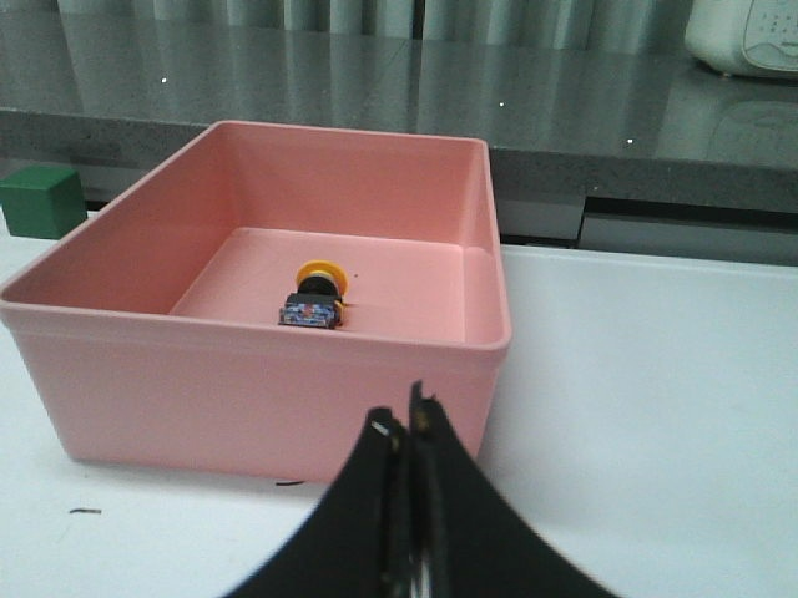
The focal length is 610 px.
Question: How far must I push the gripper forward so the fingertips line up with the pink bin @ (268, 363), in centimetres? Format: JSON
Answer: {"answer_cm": 15.8}

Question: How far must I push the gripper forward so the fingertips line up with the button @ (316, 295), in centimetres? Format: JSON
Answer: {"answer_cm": 30.5}

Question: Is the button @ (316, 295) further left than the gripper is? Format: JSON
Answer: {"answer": true}

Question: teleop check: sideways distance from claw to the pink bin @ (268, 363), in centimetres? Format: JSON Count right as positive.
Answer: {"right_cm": -6.3}

